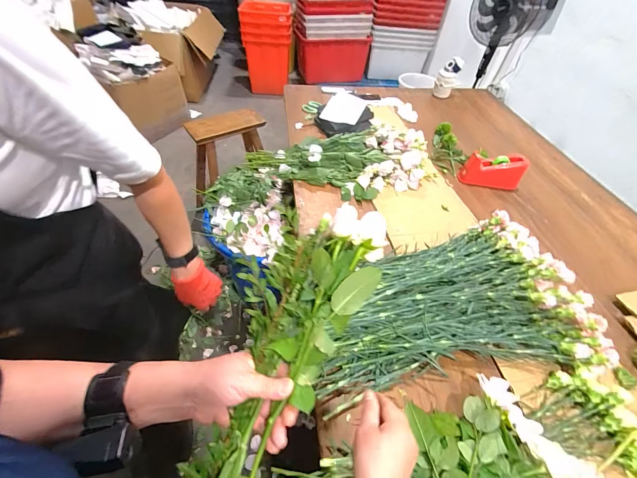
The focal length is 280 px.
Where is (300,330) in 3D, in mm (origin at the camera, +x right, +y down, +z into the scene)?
(-21, 104, 325)

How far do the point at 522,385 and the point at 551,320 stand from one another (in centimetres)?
15.8

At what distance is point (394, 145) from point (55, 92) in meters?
0.947

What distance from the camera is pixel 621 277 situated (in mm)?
849

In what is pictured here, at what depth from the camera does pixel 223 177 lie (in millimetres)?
1256

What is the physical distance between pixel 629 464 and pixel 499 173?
0.843 metres

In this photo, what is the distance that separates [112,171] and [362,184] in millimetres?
739

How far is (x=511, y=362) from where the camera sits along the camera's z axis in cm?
62.5

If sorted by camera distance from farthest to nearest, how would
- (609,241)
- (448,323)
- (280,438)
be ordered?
(609,241) > (448,323) > (280,438)

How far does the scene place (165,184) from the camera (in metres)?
0.502

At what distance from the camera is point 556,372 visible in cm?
60.3

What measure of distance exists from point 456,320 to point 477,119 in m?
1.370

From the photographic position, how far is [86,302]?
481 millimetres

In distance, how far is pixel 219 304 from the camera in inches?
59.54

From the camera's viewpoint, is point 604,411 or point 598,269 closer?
point 604,411

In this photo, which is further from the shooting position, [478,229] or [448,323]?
[478,229]

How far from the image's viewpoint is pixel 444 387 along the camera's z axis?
0.586 metres

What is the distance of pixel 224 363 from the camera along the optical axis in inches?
12.67

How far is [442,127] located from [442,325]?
1.049m

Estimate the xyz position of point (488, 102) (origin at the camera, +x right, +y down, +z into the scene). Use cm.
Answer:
(95.4, -76.7, 159.4)

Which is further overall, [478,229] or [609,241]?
[609,241]

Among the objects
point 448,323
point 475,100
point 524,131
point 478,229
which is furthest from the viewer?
point 475,100

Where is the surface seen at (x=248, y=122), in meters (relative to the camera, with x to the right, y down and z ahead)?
(-0.357, -0.598, 1.460)
